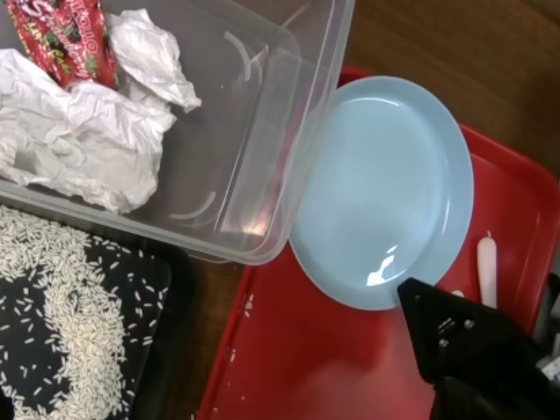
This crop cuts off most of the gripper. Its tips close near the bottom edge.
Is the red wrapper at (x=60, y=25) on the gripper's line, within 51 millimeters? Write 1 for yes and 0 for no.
0
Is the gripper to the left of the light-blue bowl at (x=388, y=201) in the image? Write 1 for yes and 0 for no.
1
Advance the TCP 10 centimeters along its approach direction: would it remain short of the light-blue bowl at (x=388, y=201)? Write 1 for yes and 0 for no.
1
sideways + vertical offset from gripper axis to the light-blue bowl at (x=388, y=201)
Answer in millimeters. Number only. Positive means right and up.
143, -60
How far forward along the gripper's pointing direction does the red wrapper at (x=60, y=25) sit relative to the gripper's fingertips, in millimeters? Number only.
231
